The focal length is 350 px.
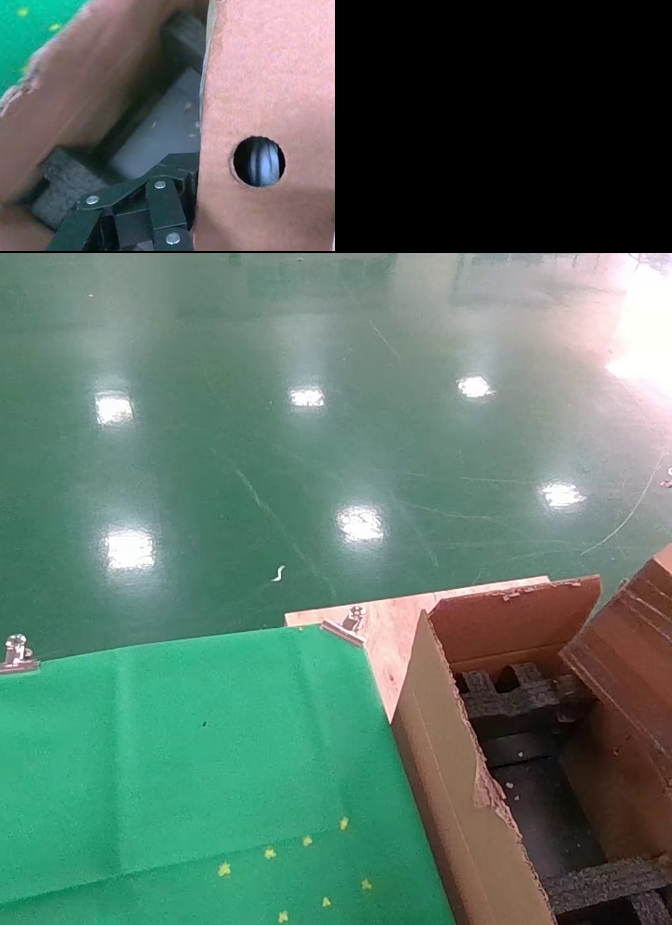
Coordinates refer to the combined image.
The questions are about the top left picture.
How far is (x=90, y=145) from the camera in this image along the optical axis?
576mm

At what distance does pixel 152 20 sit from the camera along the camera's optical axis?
470 mm

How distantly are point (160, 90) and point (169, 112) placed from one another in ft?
0.136

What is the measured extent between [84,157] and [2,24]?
0.773ft

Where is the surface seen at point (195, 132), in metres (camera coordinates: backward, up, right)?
(-0.574, -0.012, 0.047)

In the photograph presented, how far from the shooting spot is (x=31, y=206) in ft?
1.619

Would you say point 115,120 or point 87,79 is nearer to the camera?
point 87,79

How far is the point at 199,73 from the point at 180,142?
11.8cm

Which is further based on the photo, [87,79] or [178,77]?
[178,77]

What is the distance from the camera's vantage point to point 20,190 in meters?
0.485

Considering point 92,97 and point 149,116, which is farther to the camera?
point 149,116

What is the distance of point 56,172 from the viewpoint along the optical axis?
0.473 metres

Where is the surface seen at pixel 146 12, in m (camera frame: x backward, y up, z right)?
(-0.439, 0.139, -0.023)

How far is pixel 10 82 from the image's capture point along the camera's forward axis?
1.849ft

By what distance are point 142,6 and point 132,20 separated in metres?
0.020

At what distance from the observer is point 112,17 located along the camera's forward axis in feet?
1.263

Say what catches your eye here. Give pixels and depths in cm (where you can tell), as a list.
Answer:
- cardboard box (282, 58)
- open carton (56, 110): 42.3 cm

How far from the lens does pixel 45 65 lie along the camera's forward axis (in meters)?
0.347
